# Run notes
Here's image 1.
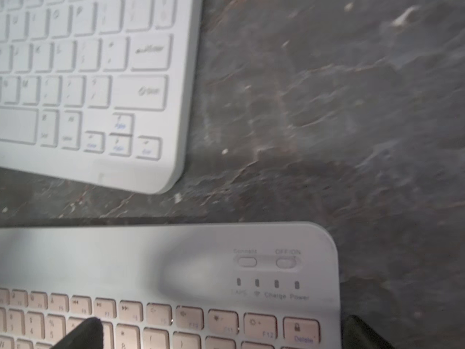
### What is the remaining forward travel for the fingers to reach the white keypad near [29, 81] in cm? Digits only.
9.6

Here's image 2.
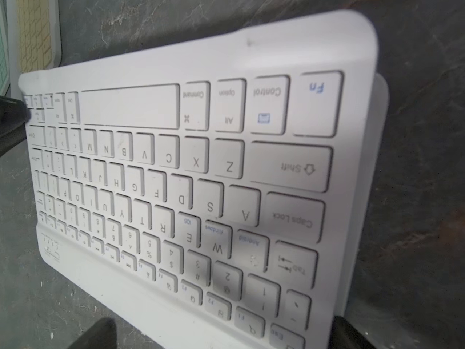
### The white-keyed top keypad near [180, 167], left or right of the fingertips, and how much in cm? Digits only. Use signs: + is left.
+2.1

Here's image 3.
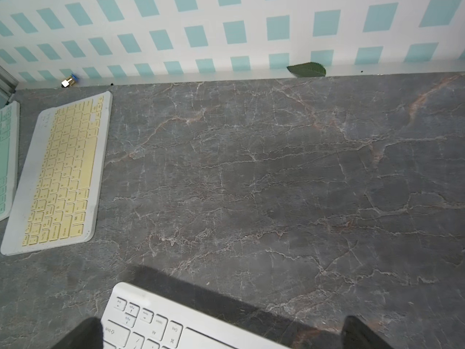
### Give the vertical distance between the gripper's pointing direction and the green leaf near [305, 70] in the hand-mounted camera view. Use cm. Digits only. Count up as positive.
+8.4

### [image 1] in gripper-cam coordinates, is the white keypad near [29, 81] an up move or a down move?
up

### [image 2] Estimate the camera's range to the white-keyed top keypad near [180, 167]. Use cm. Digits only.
11.8

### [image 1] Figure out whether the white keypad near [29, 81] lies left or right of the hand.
left

